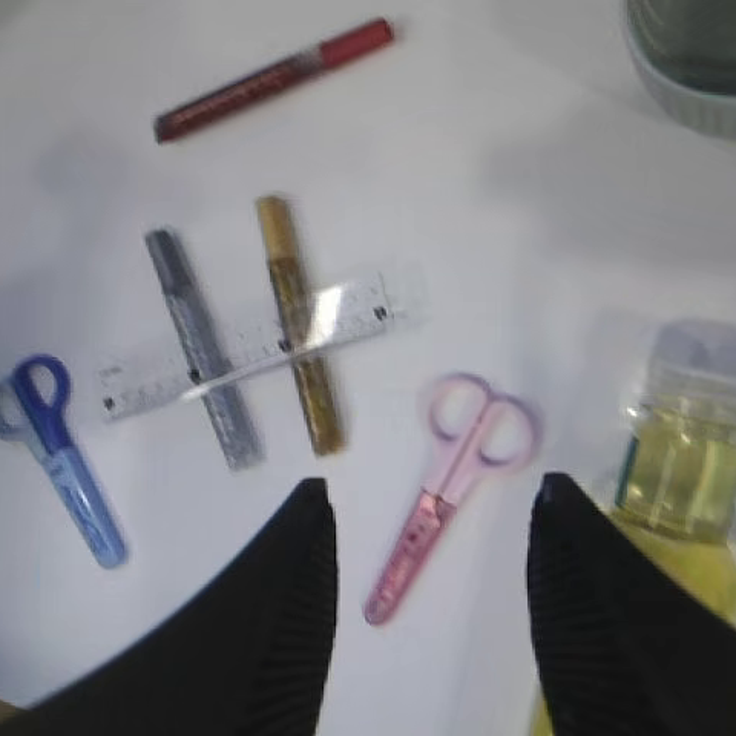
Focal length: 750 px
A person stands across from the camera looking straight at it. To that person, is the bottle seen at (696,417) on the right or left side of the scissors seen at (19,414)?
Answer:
left
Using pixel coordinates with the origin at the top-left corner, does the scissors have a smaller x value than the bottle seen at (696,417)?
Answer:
yes
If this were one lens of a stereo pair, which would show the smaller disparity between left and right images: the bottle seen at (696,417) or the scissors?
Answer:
the scissors
